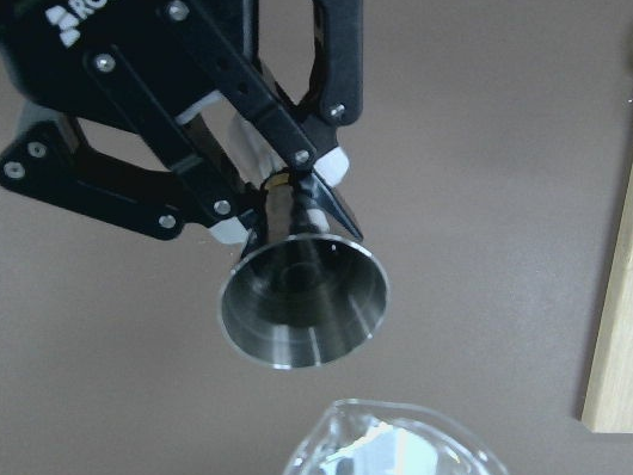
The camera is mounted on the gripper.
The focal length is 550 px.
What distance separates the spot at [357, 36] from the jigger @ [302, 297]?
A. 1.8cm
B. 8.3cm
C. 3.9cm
B
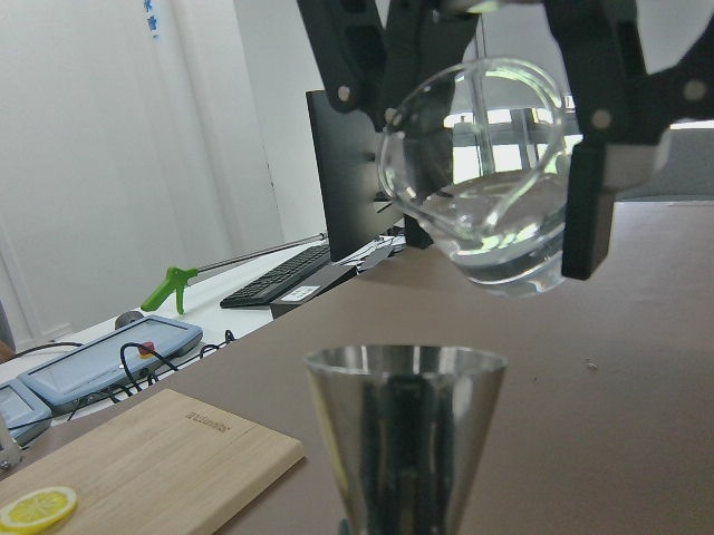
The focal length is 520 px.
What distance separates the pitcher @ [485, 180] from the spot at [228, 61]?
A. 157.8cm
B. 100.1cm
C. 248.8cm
C
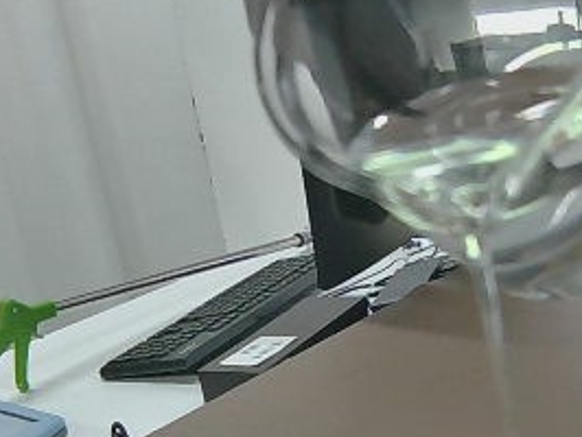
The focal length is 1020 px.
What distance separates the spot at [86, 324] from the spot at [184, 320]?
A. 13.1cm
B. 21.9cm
B
